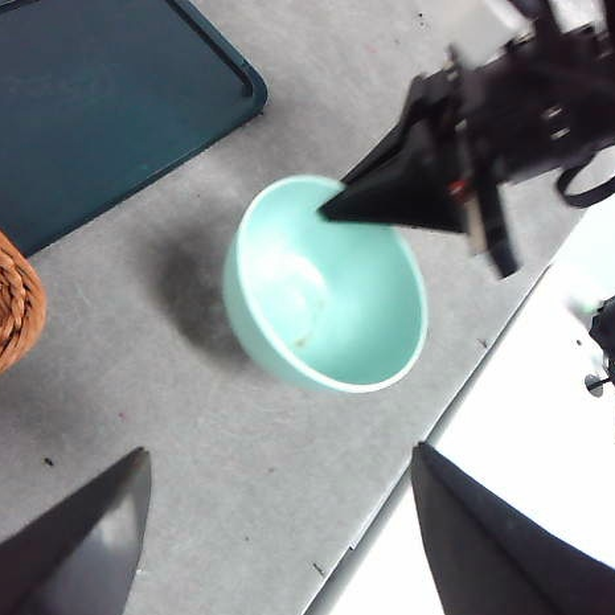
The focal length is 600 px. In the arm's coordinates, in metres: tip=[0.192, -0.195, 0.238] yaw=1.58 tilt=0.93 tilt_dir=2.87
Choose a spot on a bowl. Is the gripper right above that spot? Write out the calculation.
Bowl: at (327, 292)
Where the gripper would land: (137, 581)
Gap right in the picture ≈ 0.096 m
Gap up in the picture ≈ 0.168 m
Picture right, in the arm's axes = (cos(yaw), sin(yaw)) = (cos(1.58), sin(1.58)) = (-0.009, 1.000)
Picture up, in the arm's axes = (-sin(yaw), cos(yaw)) = (-1.000, -0.009)
Move = gap right × picture right + gap up × picture up = 0.096 × (-0.009, 1.000) + 0.168 × (-1.000, -0.009) = (-0.169, 0.094) m
Target = tip + move = (0.192, -0.195) + (-0.169, 0.094) = (0.023, -0.101) m
Distance to move = √((-0.169)² + 0.094²) = 0.193 m
Lined up (within 0.02 m)? 0.193 ≥ 0.02, so no
